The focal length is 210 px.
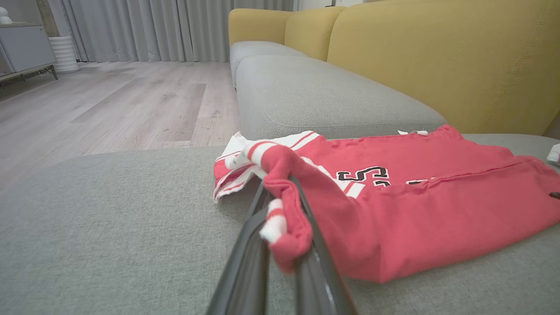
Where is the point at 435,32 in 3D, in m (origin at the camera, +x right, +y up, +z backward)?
(0.508, 0.439, -0.669)

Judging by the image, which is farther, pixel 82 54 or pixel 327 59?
pixel 82 54

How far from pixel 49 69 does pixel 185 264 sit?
3.100m

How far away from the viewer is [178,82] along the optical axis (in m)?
2.072

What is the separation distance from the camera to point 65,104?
1.425 meters

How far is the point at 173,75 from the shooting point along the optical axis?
231.9cm

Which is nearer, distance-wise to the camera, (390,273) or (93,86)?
(390,273)

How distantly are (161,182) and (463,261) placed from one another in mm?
289

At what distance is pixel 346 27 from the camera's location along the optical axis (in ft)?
3.928

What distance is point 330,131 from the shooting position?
501 millimetres

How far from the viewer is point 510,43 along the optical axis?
0.482 metres

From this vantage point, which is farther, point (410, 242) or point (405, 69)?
point (405, 69)

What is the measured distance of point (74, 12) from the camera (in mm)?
2481

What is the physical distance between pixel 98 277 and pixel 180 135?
109.6 cm

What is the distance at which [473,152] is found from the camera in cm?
30.3

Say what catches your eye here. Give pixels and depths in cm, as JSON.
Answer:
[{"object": "yellow backrest", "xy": [437, 53], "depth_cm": 66.7}, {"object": "garment", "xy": [416, 201], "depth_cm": 20.2}, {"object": "wooden floor", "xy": [110, 100], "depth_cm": 152.8}]

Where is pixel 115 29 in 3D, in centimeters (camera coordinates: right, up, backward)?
(-215.4, 181.3, -269.0)

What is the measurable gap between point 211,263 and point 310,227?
0.113 meters
